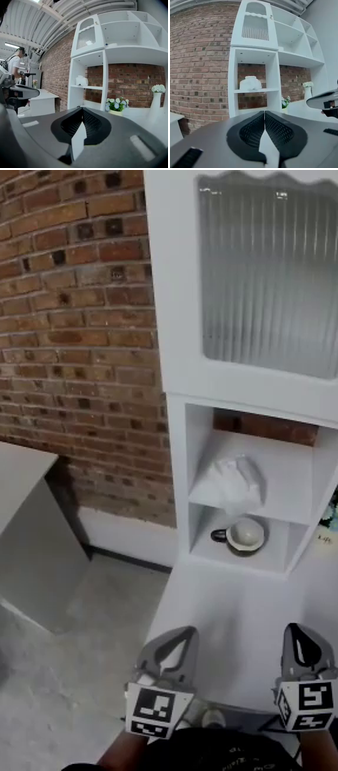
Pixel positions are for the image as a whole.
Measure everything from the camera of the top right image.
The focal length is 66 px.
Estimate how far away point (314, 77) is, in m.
0.79
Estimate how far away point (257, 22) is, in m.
0.41
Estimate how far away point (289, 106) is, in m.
0.64
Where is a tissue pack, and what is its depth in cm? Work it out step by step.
Position in the image: (249, 83)
Edges: (239, 82), (261, 82)
Size in the image = 261 - 239 = 22 px
Actual size ≈ 11.5 cm
Distance from the camera = focal length * actual size / size in the image = 66 * 11.5 / 22 = 34.5 cm
